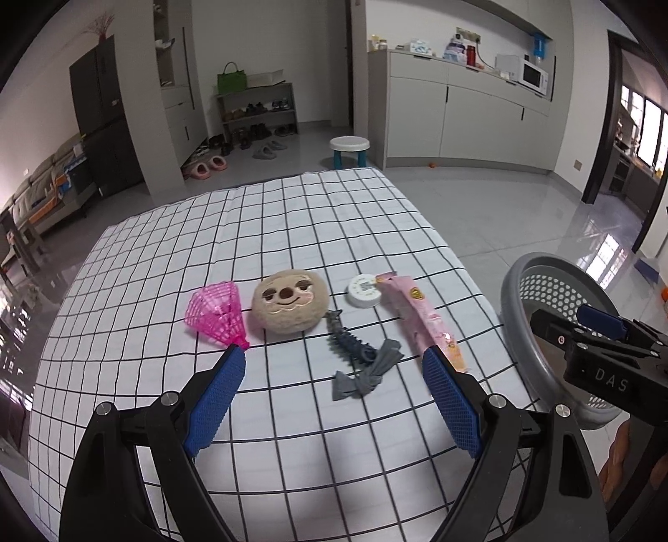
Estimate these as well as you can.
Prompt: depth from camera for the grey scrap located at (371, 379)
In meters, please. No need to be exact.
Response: Roughly 0.20 meters.

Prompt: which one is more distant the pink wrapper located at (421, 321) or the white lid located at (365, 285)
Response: The white lid.

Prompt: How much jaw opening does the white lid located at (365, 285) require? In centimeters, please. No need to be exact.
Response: Roughly 3 centimeters.

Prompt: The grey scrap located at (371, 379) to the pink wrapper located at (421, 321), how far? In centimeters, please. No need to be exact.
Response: Roughly 7 centimeters.

